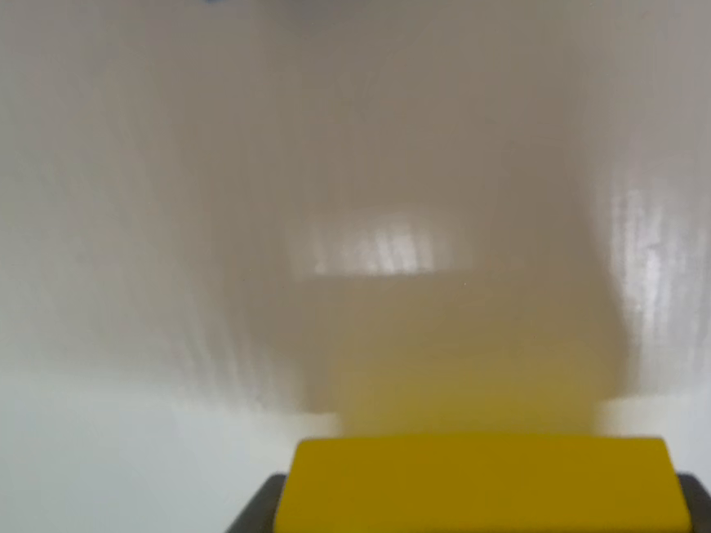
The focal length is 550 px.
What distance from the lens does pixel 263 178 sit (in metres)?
0.090

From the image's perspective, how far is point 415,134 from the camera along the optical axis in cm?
8.1

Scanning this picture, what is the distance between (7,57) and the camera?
8.7 centimetres

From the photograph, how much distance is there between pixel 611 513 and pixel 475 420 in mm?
36

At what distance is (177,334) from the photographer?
109 mm

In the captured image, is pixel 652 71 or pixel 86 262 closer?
pixel 652 71

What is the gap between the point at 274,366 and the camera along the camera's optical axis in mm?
110

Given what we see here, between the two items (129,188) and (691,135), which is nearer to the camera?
(691,135)

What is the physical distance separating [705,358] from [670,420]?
16 mm

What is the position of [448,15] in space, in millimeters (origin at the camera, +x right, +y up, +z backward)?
(13, 32, -71)

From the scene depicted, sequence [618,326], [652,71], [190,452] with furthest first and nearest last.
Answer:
1. [190,452]
2. [618,326]
3. [652,71]

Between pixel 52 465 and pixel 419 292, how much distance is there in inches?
3.27

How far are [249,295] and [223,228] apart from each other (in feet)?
0.042

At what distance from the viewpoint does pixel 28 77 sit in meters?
0.088

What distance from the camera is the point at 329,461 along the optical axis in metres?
0.092

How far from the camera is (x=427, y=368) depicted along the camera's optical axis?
0.344ft

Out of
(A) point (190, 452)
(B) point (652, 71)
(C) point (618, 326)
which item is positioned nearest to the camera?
(B) point (652, 71)

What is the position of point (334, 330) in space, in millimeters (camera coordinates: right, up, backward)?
(-3, -10, -104)

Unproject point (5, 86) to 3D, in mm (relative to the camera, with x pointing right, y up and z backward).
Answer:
(-48, 25, -89)

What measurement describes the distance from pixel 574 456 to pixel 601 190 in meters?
0.039

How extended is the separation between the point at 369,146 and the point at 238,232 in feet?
0.086

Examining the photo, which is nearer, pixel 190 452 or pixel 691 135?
pixel 691 135

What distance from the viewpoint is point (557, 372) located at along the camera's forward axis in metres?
0.101
